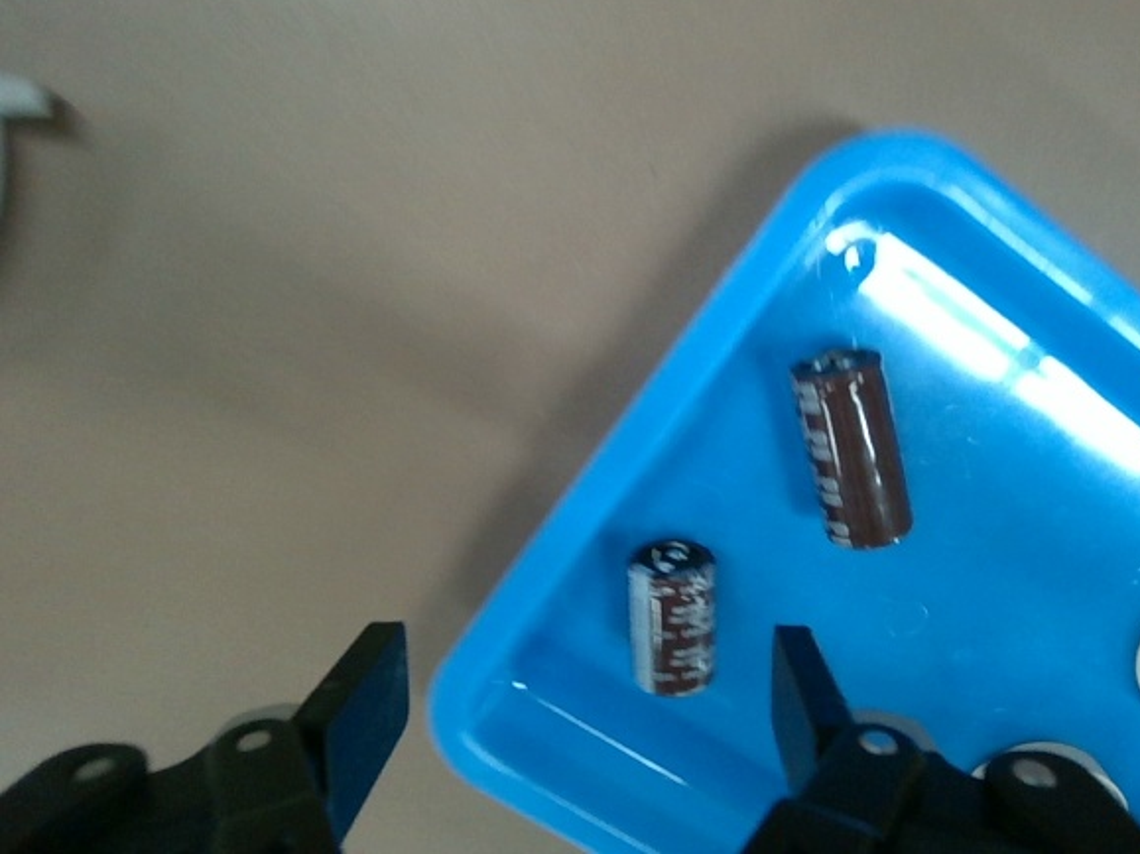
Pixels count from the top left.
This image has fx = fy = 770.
[request] The dark brown cylindrical capacitor located at (841, 392): how wide?
[reply] 0.028 meters
[request] Estimate how far from the lens the dark brown cylindrical capacitor located at (841, 392) is.
[reply] 0.234 meters
[request] Sanity check: how long is the dark brown cylindrical capacitor located at (841, 392) really?
[reply] 0.065 meters
